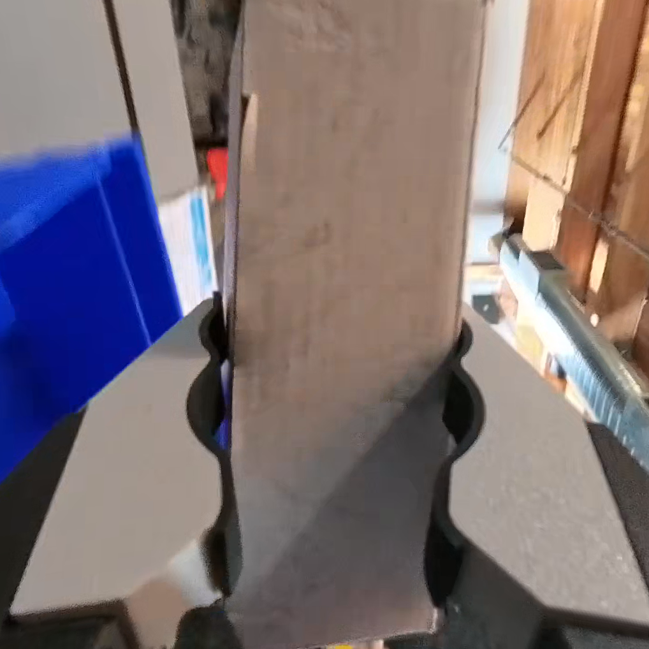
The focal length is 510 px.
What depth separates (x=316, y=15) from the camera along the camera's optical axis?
106 mm

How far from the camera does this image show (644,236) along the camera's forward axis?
4.312m

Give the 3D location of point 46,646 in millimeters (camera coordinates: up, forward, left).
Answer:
(-36, 57, 31)

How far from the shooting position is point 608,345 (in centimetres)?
395.3

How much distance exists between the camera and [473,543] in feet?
0.221

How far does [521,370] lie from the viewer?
0.101 m

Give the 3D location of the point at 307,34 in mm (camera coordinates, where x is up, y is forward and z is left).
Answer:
(58, 106, 3)

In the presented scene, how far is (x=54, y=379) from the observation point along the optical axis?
34.7cm

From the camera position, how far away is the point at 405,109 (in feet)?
0.362

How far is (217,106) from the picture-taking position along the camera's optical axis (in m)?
3.235

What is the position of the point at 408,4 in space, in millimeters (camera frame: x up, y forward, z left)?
(67, 110, -18)

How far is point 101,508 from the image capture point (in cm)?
7.3
